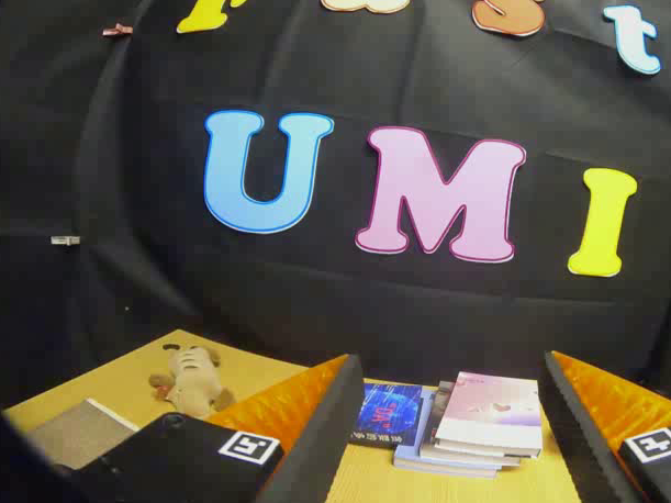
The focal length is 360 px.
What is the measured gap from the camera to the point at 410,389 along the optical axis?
1.999ft

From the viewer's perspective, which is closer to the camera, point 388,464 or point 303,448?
point 303,448

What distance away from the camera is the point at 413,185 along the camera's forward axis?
30.06 inches

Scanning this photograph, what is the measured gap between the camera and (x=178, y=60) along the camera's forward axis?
0.890 metres

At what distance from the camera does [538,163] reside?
710 millimetres

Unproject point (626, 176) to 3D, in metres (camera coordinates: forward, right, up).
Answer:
(0.669, 0.718, 0.211)

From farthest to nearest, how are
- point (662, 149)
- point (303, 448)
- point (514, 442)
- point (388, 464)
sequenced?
1. point (662, 149)
2. point (388, 464)
3. point (514, 442)
4. point (303, 448)

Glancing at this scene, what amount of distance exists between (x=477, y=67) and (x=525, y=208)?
1.356 feet

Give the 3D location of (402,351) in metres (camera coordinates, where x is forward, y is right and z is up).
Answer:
(0.810, 0.143, -0.272)

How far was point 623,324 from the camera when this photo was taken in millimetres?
713

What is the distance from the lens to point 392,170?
76.8cm

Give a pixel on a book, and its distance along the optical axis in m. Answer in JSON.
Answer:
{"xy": [392, 413], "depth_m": 0.532}

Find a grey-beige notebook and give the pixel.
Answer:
[80, 431]

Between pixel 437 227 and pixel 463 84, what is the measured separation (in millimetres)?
397

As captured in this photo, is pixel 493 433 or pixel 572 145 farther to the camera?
pixel 572 145

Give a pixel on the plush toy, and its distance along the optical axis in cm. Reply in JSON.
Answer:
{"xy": [190, 380], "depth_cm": 58.6}

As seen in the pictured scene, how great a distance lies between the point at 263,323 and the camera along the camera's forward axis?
89.1 centimetres

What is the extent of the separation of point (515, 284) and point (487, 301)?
0.081 meters

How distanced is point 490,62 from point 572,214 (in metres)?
0.483

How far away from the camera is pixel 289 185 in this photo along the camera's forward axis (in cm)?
82.1
